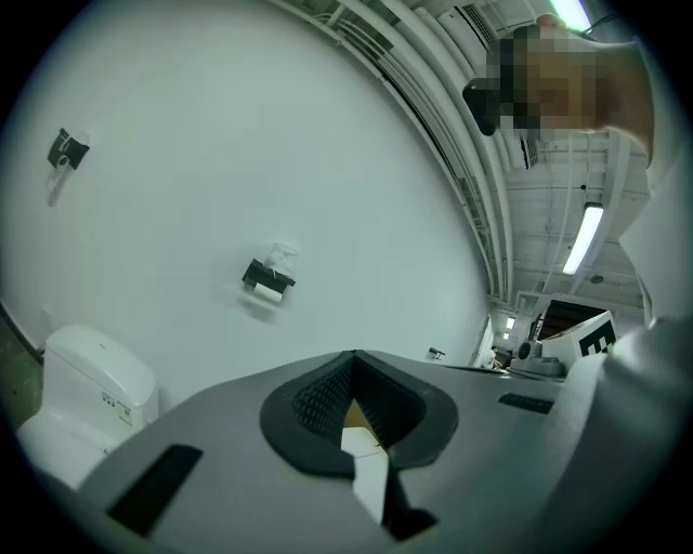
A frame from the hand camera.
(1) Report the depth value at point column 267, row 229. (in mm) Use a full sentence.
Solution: In this image, the depth of point column 267, row 229 is roughly 570 mm.
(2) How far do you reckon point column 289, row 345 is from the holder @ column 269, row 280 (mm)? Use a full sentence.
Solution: The real-world distance between point column 289, row 345 and the holder @ column 269, row 280 is approximately 327 mm.
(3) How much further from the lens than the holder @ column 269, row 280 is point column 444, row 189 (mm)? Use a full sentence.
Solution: From the viewpoint, point column 444, row 189 is farther than the holder @ column 269, row 280 by approximately 767 mm.
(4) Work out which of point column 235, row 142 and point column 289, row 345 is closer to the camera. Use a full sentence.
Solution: When point column 235, row 142 and point column 289, row 345 are compared by distance to the camera, the closer is point column 235, row 142.
